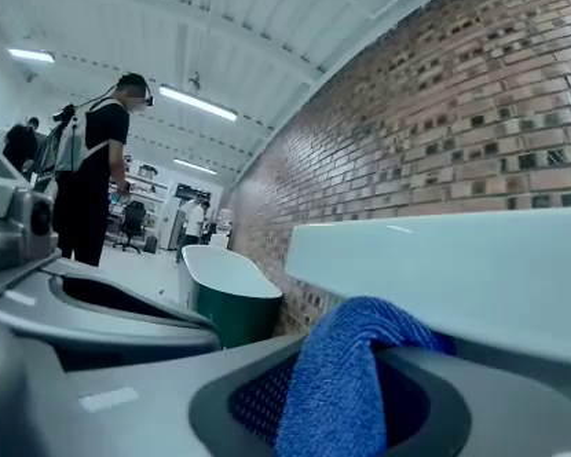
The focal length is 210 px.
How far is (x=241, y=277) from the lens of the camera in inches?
69.19

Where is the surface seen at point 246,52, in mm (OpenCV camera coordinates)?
(-575, -2125, 2164)

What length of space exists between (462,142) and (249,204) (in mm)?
3042

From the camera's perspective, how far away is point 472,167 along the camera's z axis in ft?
1.44

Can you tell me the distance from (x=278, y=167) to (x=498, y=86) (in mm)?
2158

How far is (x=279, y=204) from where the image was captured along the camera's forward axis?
77.09 inches

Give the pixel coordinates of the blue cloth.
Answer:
(329,415)

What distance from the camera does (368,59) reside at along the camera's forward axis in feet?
3.86

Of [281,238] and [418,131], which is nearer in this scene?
[418,131]

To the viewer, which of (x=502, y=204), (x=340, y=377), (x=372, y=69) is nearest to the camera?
(x=340, y=377)

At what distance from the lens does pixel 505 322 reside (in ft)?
0.12

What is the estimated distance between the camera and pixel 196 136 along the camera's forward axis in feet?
15.06

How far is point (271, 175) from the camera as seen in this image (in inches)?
100.67

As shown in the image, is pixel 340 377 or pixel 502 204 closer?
pixel 340 377

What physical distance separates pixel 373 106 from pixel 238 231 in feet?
9.72

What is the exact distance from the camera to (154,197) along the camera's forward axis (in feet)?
17.17

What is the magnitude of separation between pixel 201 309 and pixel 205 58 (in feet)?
9.83

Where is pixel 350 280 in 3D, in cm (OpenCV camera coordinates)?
(3.6, 2.9, 11.1)
